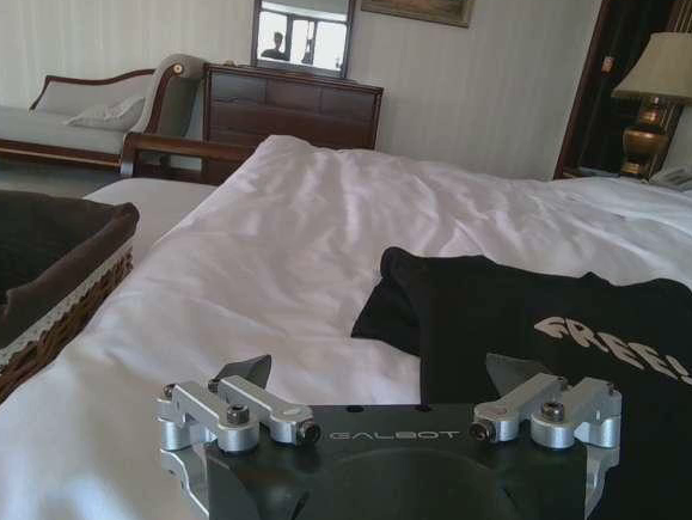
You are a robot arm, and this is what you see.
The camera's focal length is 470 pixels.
- How far back from the lens is the basket @ (54, 310), in cm? Return JSON.
- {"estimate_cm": 38.6}
- As seen in the photo, which lies farther from the camera: the shirt @ (568, 323) or point (237, 14)? Return JSON.
- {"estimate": "point (237, 14)"}
- In this picture, how far from the camera is point (591, 340), in cm? Return JSON.
- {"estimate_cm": 46.9}
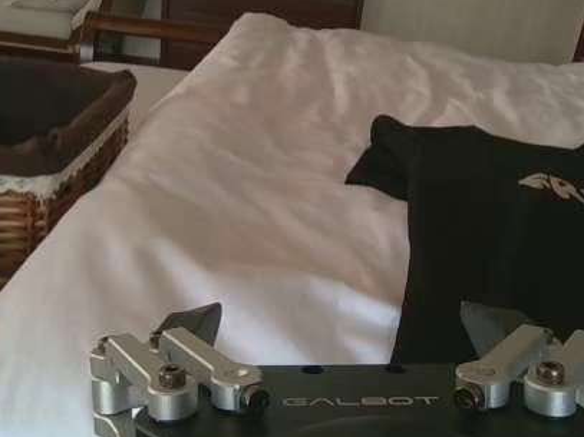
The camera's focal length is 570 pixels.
- How far back from the lens is point (170, 115), in cm? Return JSON.
- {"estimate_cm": 61.5}
- As seen in the photo, which lies farther from the camera: the shirt @ (567, 251) or point (389, 17)? Return JSON.
- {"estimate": "point (389, 17)"}
- In this picture, how far from the camera is point (307, 16), in cm? Return JSON.
- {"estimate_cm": 311.4}
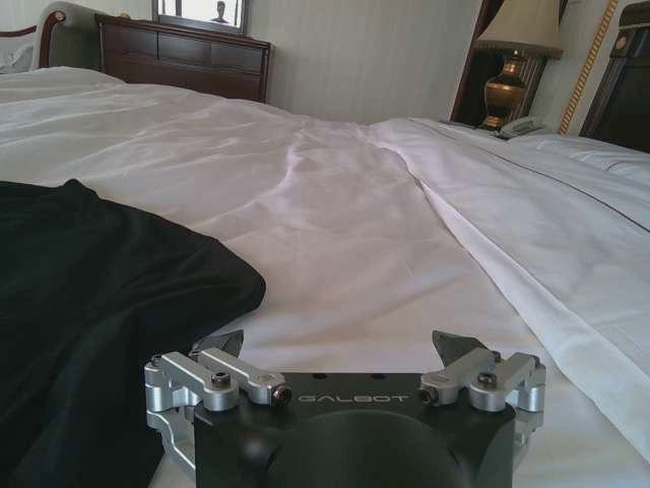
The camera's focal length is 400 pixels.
- How far back from the lens is the sleeve @ (90, 296), in cm? Return JSON.
- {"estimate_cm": 26.8}
- As seen in the photo, which lies farther from the camera: point (254, 315) or point (565, 453)? Return JSON.
- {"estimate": "point (254, 315)"}
- In this picture, how far from the camera is point (336, 141), in cm? Return JSON.
- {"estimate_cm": 100.2}
